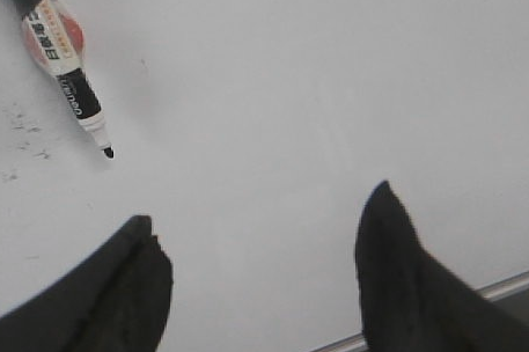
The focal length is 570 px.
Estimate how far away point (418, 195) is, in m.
0.425
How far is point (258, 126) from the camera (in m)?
0.372
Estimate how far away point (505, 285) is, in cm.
47.5
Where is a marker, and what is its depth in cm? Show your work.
Pixel: (51, 33)
Endpoints: (30, 52), (77, 24)
Size in pixels = √((77 - 30)² + (52 - 24)²) = 55 px
Real size ≈ 2.9 cm
Depth = focal length × real size / size in pixels = 570 × 2.9 / 55 = 30.1 cm
